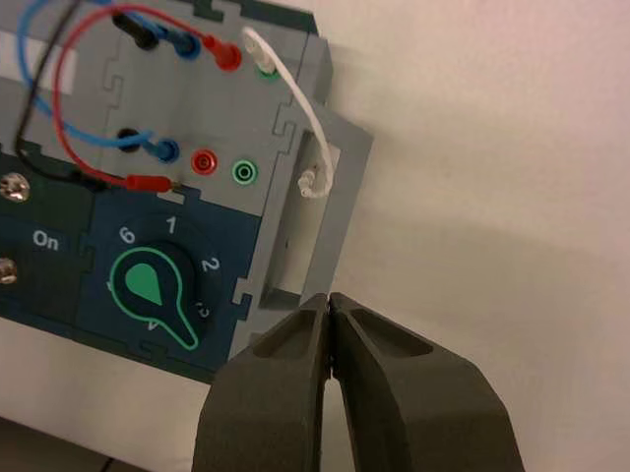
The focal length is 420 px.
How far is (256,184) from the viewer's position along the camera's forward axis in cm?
22.9

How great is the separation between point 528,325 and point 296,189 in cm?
17.6

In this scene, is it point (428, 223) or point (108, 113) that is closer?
point (108, 113)

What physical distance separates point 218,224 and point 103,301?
0.089 metres

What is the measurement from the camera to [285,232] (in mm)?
244

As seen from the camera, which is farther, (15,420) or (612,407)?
(15,420)

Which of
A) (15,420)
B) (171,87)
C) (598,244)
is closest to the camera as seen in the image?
(171,87)

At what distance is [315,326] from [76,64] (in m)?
0.217

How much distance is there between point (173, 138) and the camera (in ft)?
0.753

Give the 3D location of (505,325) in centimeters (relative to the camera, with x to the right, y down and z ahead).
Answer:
(12.5, 5.9, 27.8)

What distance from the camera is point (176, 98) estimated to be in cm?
22.6

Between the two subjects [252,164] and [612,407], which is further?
[612,407]

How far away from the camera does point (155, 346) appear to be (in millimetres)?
252

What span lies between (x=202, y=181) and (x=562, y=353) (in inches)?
9.97

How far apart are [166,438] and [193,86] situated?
0.262 m

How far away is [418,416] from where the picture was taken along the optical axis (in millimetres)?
70

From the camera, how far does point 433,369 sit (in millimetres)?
81

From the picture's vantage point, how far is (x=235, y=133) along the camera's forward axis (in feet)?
0.740

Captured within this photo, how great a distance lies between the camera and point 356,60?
0.260m

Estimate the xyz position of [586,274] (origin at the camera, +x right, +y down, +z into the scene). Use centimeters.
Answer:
(17.1, 2.5, 26.7)

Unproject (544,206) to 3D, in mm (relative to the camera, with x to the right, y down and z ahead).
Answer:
(142, -18, 263)

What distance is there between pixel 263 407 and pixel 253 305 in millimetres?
173

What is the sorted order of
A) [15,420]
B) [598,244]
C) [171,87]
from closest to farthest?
[171,87], [598,244], [15,420]
